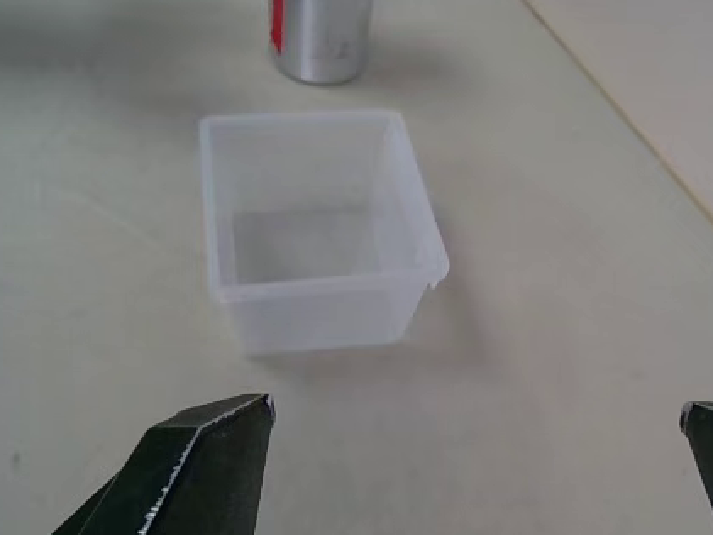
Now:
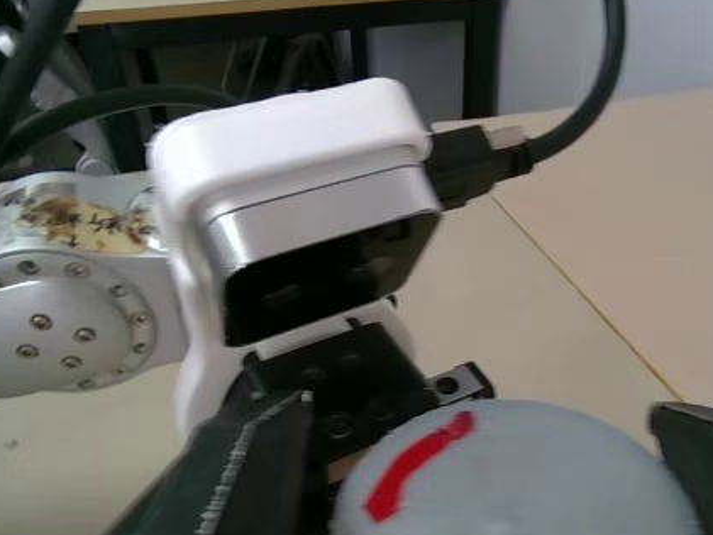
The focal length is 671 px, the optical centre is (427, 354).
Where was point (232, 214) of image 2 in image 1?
out of view
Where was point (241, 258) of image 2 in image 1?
out of view
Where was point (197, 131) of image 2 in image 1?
out of view
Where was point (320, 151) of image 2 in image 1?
out of view
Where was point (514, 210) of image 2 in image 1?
out of view
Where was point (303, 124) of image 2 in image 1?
out of view
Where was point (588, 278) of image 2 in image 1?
out of view
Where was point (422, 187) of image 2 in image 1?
out of view
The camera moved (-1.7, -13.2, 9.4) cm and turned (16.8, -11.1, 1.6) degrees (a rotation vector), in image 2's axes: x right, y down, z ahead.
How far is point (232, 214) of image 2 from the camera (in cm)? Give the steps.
Match in image 1: out of view, so can't triangulate
Depth by eye ≈ 10.7 cm
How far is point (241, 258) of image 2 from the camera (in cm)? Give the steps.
Match in image 1: out of view, so can't triangulate
Depth by eye ≈ 10.6 cm
